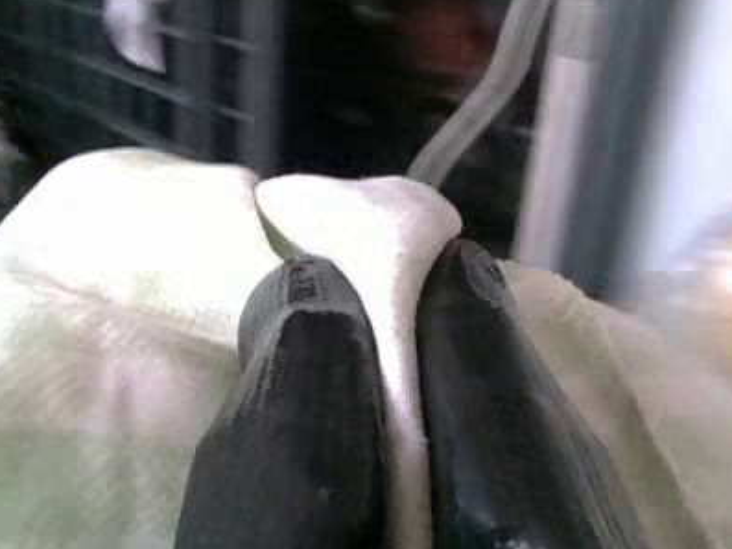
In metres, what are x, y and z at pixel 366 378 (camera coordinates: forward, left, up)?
(0.066, 0.000, -0.009)

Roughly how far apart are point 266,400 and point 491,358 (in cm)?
2.0

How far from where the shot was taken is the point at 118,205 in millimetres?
114

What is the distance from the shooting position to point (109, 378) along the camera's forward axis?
89 millimetres

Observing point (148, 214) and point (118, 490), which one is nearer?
point (118, 490)

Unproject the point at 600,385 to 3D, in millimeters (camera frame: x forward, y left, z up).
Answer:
(101, -30, -14)

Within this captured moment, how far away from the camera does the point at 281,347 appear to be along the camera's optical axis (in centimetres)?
6.8

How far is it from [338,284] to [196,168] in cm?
4.9

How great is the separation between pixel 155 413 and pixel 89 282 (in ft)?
0.09

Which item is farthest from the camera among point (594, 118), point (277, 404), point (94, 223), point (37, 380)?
point (594, 118)

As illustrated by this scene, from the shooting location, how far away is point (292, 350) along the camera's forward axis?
0.07 metres

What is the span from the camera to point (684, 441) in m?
0.09

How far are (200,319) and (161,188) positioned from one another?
1.00 inches

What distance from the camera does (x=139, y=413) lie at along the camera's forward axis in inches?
3.37

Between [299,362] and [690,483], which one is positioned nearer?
[299,362]

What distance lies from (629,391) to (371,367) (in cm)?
4.6

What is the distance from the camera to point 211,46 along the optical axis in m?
1.14

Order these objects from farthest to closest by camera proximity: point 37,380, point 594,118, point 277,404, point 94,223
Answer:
point 594,118 → point 94,223 → point 37,380 → point 277,404

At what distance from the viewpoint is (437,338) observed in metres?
0.07

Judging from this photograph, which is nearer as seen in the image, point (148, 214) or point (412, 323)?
point (412, 323)

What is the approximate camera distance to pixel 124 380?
89mm

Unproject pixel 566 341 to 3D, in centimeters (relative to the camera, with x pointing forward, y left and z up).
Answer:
(10.6, -2.7, -0.9)

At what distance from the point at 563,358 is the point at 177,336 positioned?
0.05 m
